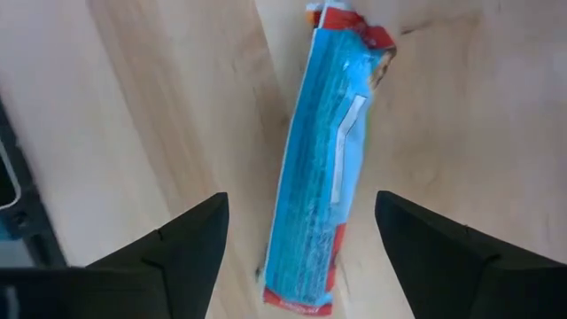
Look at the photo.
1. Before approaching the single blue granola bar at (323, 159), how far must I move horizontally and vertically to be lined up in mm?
6mm to the right, 15mm up
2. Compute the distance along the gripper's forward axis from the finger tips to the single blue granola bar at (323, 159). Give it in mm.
11mm
